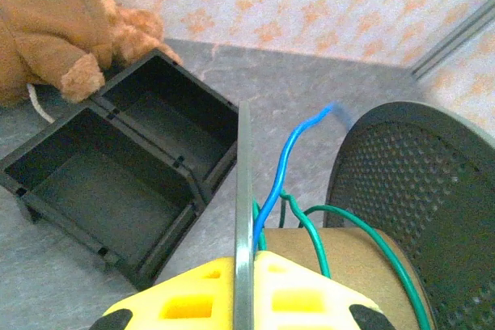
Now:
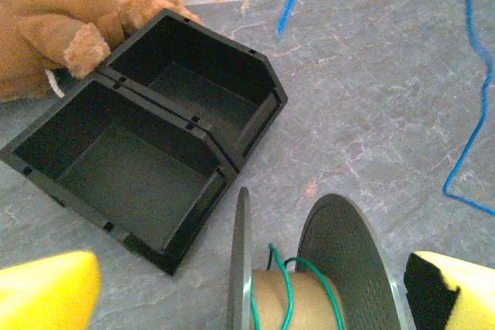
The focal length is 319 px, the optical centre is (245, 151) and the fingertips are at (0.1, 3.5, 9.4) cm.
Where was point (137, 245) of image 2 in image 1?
[125, 268]
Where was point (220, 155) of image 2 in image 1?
[195, 191]
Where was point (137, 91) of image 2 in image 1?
[129, 125]
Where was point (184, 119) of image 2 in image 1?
[171, 157]
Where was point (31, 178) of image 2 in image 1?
[24, 199]
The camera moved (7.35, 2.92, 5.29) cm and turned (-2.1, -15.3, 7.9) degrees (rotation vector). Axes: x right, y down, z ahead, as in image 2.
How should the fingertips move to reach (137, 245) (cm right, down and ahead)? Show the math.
Same point in image 1: (125, 268)
Lens distortion: small
Without the rotation = (125, 268) rotated by (2.1, 15.3, -7.9) degrees = (231, 258)
Disparity in x = 231 - 137 = 94 px
Pixels from centre = 231 - 245 = -14 px
Depth = (focal length × move right - pixels from centre × move ahead) / disparity = (319 × 7.35 - (-14) × 5.29) / 94 = (2344.65 - (-74.06)) / 94 = 2418.71 / 94 = 25.7 cm
Right of the camera = (x - centre x) × depth / focal length = (137 - 245) × 25.7 / 319 = -8.7 cm
Down from the camera = (y - centre y) × depth / focal length = (245 - 151) × 25.7 / 319 = 7.6 cm
From the fingertips = (right, down, depth) - fingertips = (-8.7, 7.6, 25.7) - (0.1, 3.5, 9.4) = (-8.8, 4.1, 16.3) cm
Between the fingers? no
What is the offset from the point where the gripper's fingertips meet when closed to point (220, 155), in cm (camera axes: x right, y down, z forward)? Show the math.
Same point in image 1: (195, 191)
Lens distortion: small
Without the rotation = (195, 191) rotated by (2.1, 15.3, -7.9) degrees = (286, 180)
Disparity in x = 286 - 220 = 66 px
Pixels from centre = 286 - 245 = 41 px
Depth = (focal length × move right - pixels from centre × move ahead) / disparity = (319 × 7.35 - 41 × 5.29) / 66 = (2344.65 - 216.89) / 66 = 2127.76 / 66 = 32.2 cm
Right of the camera = (x - centre x) × depth / focal length = (220 - 245) × 32.2 / 319 = -2.5 cm
Down from the camera = (y - centre y) × depth / focal length = (155 - 151) × 32.2 / 319 = 0.4 cm
From the fingertips = (right, down, depth) - fingertips = (-2.5, 0.4, 32.2) - (0.1, 3.5, 9.4) = (-2.6, -3.1, 22.8) cm
Between the fingers? no
